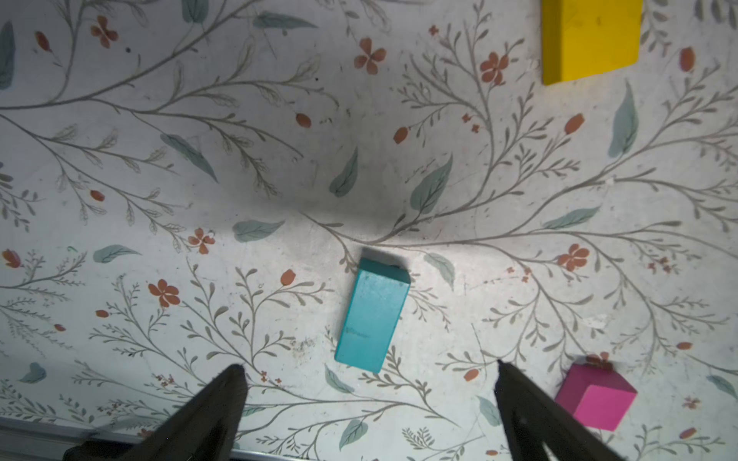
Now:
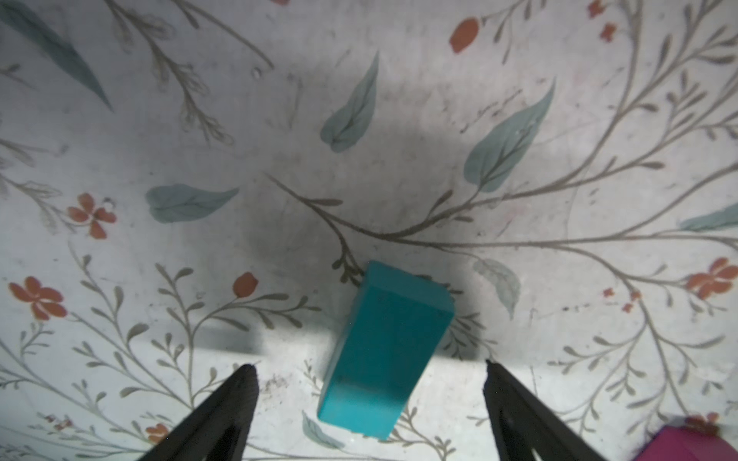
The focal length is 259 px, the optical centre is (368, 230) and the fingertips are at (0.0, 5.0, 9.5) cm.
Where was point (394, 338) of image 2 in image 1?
[377, 302]
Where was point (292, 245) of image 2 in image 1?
[315, 251]
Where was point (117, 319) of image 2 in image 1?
[209, 304]
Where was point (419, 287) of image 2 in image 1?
[392, 272]
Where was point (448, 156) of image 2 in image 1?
[400, 195]
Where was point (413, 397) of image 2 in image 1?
[397, 348]
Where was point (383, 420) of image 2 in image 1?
[375, 359]
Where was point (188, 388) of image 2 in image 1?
[250, 350]
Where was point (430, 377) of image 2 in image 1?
[407, 334]
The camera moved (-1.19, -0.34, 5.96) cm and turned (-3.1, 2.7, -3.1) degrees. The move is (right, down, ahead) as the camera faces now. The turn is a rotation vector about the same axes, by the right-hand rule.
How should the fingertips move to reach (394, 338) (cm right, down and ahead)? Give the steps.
Same point in image 1: (377, 302)
Lens distortion: small
Corrected for the turn = (377, 302) rotated by (3.1, -2.7, 3.1) degrees = (361, 287)
Disparity in y = 287 - 338 = -51 px
Pixels from centre = 287 - 230 = 57 px
Depth = (focal length * move down - pixels from centre * move ahead) / disparity = (259 * (-0.34) - 57 * 5.96) / (-51) = (-88.06 - 339.72) / (-51) = -427.78 / (-51) = 8.4 cm
Right of the camera: about 0.8 cm
Down from the camera: about 3.3 cm
Offset = (right, down, depth) - fingertips = (0.8, 3.3, 8.4) - (0.0, 5.0, 9.5) = (0.8, -1.7, -1.1) cm
If I closed now, would that point be between the fingertips? no
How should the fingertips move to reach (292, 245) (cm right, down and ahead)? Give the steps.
Same point in image 1: (315, 251)
Lens distortion: small, but non-square pixels can throw off triangulation
Estimated depth: about 8.7 cm
Right of the camera = (x - centre x) * depth / focal length = (292 - 368) * 8.7 / 259 = -2.6 cm
Down from the camera = (y - centre y) * depth / focal length = (245 - 230) * 8.7 / 259 = 0.5 cm
Offset = (right, down, depth) - fingertips = (-2.6, 0.5, 8.7) - (0.0, 5.0, 9.5) = (-2.6, -4.5, -0.8) cm
If I closed now, would that point be between the fingertips? no
